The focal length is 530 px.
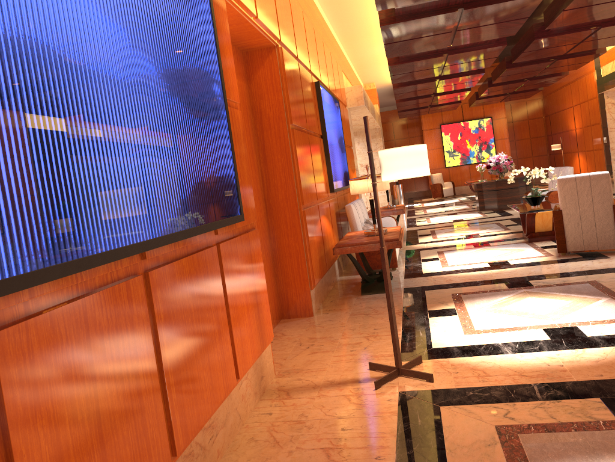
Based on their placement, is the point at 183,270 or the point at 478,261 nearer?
the point at 183,270

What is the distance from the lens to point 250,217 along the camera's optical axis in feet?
11.4

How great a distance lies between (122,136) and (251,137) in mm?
3167

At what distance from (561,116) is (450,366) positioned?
19.4 m

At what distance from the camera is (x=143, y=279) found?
2087 millimetres

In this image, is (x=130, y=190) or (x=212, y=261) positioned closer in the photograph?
(x=130, y=190)

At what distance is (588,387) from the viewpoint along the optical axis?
287 cm

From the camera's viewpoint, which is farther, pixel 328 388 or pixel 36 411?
pixel 328 388

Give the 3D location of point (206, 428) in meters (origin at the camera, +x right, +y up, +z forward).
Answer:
(-0.48, -1.04, 2.53)

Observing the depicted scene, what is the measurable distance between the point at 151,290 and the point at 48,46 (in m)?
0.97

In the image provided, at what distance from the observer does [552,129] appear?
21568 millimetres

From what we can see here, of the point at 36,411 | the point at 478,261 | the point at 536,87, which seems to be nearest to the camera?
the point at 36,411

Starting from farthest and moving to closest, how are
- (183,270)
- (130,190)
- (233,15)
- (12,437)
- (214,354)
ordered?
1. (233,15)
2. (214,354)
3. (183,270)
4. (130,190)
5. (12,437)

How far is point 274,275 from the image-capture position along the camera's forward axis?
17.1 ft

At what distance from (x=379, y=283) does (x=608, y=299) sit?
7.41 feet

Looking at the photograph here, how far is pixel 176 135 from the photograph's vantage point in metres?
2.38

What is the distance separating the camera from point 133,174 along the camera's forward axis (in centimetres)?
197

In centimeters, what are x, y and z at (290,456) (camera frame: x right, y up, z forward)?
(-8, -120, 258)

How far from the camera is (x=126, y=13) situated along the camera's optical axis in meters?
2.08

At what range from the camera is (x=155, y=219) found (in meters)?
2.09

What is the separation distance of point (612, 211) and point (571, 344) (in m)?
3.18

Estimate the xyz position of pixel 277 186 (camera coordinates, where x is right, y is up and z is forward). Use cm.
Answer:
(-29, 22, 518)

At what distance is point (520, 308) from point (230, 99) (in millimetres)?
2979
